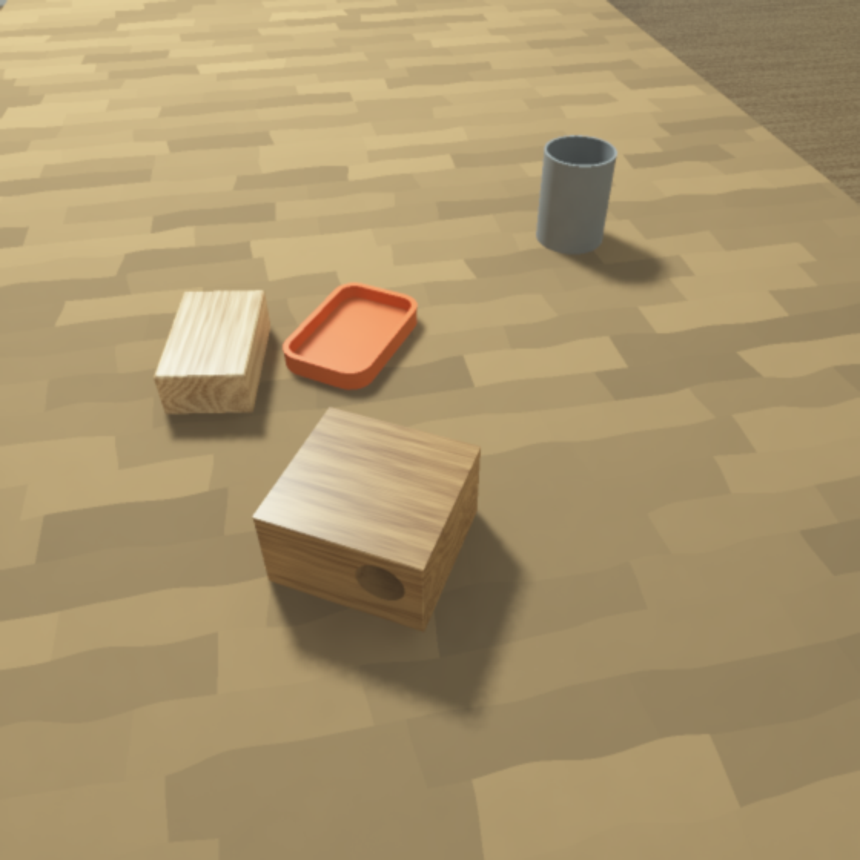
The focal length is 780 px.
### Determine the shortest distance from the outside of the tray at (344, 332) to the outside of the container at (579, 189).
12 centimetres

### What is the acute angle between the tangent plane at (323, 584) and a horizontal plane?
90°

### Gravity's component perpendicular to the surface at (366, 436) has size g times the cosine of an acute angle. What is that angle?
0°

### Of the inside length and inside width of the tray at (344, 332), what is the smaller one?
5 centimetres

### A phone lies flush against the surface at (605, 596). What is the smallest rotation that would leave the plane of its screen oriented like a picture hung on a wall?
90°

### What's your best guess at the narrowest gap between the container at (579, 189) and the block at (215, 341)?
19 centimetres

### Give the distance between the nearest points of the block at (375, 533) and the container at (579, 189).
23 centimetres

